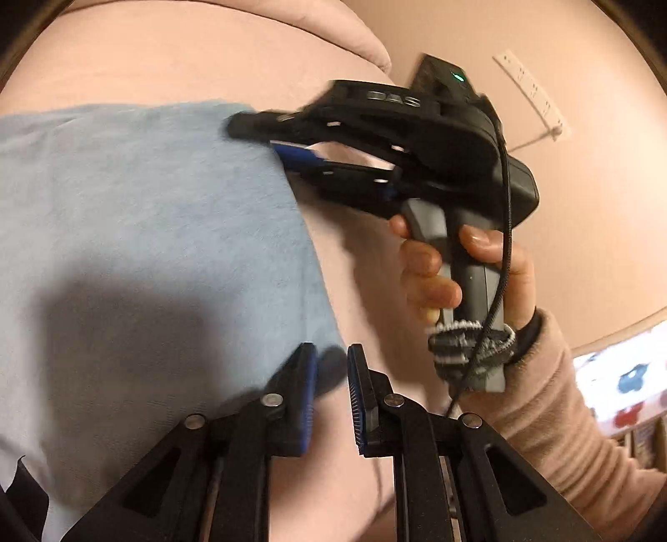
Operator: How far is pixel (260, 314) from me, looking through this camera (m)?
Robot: 0.111 m.
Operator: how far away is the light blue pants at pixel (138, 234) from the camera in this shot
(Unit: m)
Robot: 0.088 m.
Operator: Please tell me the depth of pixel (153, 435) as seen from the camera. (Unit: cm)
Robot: 6.7 cm.
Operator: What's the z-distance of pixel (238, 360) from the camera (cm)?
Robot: 9.8 cm.
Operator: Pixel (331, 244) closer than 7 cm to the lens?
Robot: No.
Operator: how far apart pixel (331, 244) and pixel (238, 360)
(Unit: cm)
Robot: 10.2 cm.
